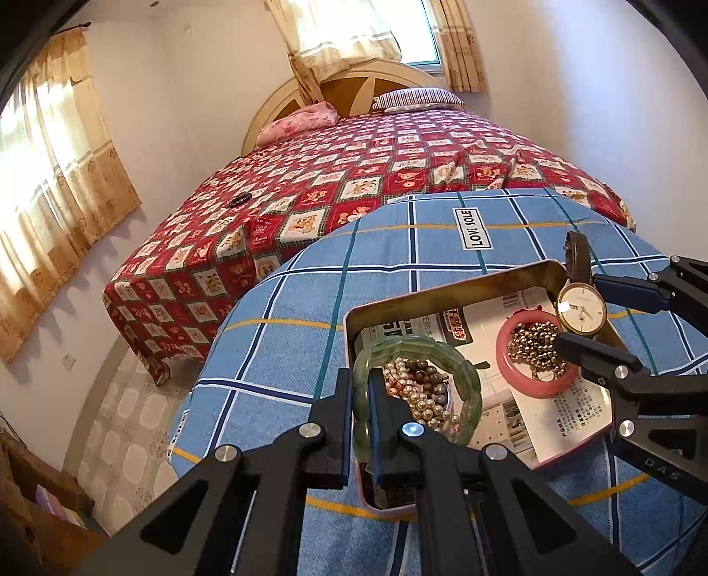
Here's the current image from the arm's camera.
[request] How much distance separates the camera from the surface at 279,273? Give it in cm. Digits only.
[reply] 34.8
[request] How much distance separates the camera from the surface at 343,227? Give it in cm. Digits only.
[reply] 39.2
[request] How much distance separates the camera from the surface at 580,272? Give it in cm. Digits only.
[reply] 12.7
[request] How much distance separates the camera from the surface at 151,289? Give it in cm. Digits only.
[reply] 62.5
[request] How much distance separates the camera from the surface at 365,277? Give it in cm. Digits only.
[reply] 30.2
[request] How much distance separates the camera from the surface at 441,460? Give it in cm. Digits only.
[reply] 6.2
